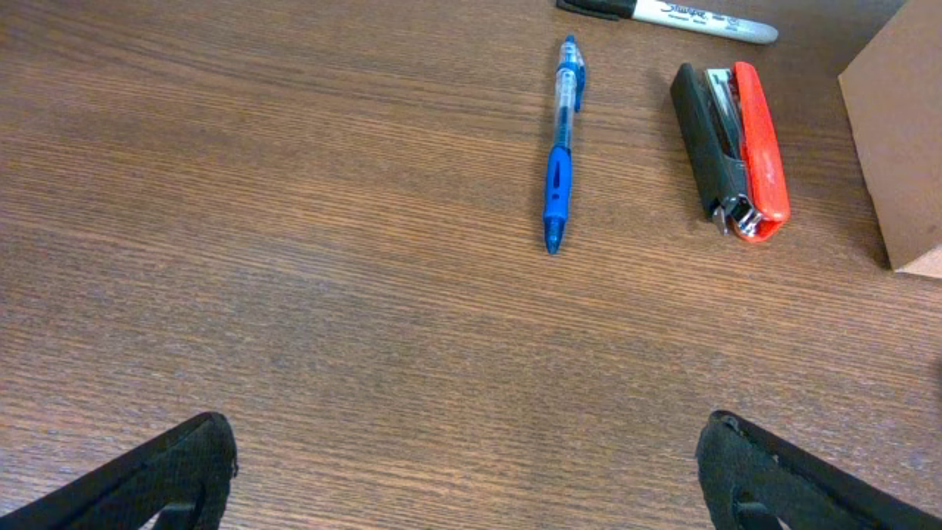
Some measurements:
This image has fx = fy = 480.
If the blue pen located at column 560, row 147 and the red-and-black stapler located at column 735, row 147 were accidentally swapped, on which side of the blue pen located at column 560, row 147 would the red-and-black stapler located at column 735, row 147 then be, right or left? left
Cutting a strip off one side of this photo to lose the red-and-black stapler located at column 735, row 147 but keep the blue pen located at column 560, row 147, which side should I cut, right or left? right
